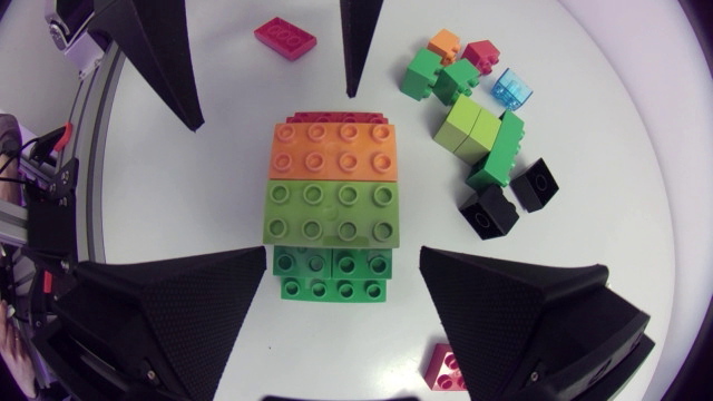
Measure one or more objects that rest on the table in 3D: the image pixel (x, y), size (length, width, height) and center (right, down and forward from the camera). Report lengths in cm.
1. black toy brick: [488, 212]; [3.4, 2.2, 3.1]; [9.0, 1.0, 16.1] cm

